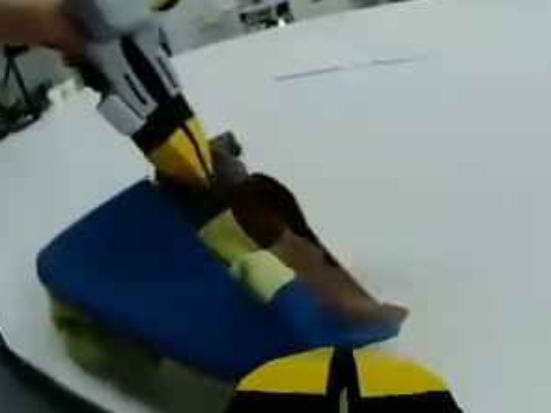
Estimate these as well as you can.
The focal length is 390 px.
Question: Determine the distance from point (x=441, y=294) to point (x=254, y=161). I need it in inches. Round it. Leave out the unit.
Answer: 10

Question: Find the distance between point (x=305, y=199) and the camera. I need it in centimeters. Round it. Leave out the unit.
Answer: 33

